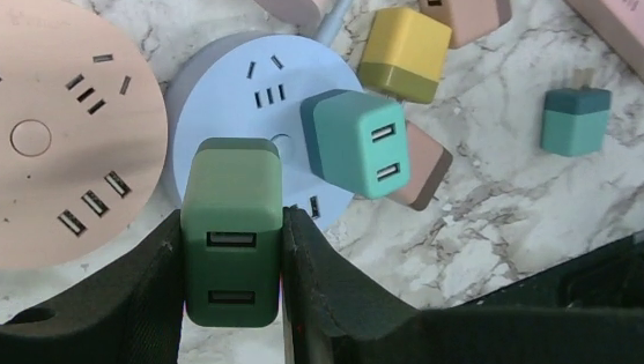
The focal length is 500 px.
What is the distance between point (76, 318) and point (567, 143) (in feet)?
1.240

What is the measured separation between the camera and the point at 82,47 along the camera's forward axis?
0.179 m

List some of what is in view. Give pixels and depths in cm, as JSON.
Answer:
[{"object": "round pink socket disc", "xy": [12, 133], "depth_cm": 17.4}, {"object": "round blue power strip", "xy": [251, 94], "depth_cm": 22.3}, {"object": "dark green plug", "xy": [231, 178], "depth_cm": 13.2}, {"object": "teal plug", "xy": [355, 142], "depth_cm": 20.9}]

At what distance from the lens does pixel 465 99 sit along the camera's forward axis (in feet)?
1.123

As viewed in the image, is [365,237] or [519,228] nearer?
[365,237]

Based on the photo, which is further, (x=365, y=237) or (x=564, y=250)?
(x=564, y=250)

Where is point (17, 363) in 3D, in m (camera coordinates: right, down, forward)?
(-0.026, 0.015, 0.040)

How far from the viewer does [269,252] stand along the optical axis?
12.4cm

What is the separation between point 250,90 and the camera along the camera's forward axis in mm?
223

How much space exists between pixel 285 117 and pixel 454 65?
0.144 m

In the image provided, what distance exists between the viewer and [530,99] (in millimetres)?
378

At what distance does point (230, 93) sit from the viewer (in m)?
0.218

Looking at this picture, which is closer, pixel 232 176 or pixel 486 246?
pixel 232 176

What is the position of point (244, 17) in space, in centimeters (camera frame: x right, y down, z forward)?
(-3.9, -8.1, 24.2)

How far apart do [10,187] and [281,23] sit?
0.149 metres

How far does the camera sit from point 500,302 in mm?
425

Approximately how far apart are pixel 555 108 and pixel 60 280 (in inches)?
13.51

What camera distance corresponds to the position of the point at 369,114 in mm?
206
